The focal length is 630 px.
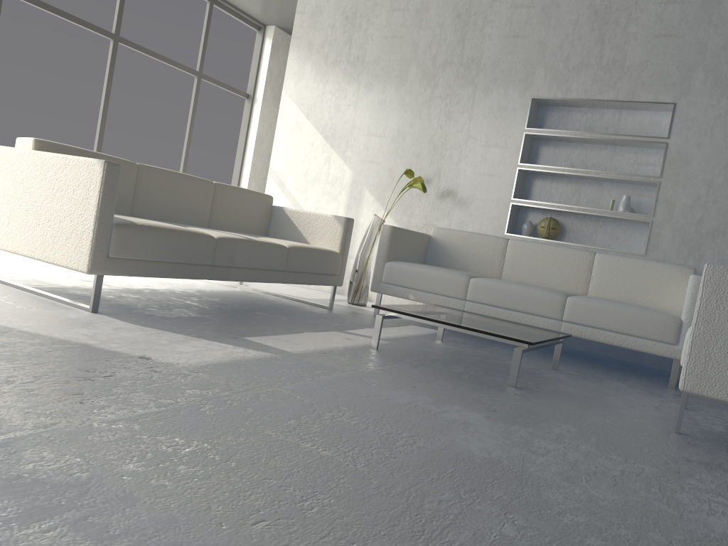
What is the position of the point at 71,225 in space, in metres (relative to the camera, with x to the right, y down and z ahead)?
(-1.14, -0.18, 2.46)

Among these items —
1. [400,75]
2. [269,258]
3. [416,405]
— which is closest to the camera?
[416,405]

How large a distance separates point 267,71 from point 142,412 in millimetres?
5738

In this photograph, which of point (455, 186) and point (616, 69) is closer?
point (616, 69)

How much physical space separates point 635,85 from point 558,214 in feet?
3.21

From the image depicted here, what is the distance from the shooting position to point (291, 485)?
116 centimetres

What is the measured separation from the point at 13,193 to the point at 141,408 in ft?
5.53

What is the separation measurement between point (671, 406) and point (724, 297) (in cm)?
81

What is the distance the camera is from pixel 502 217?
4513 millimetres

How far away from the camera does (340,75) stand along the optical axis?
523cm

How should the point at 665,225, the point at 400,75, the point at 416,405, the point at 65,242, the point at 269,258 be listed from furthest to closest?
the point at 400,75, the point at 665,225, the point at 269,258, the point at 65,242, the point at 416,405

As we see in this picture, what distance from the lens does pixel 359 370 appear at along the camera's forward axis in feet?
7.50

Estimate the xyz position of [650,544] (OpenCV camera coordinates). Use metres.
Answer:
(0.54, 0.51, 1.18)

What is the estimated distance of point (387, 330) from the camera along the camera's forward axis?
3.49 m

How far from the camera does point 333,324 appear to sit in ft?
10.9

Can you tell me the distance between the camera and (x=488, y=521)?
1.15 metres

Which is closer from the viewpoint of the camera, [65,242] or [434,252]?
[65,242]

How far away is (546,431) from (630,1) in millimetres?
3431

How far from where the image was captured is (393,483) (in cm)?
125

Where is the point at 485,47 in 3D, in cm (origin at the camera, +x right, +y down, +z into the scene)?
(89, -165, 463)

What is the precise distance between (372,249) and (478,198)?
2.84ft

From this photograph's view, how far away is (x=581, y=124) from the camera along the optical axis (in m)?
4.48

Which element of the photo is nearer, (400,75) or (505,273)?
(505,273)
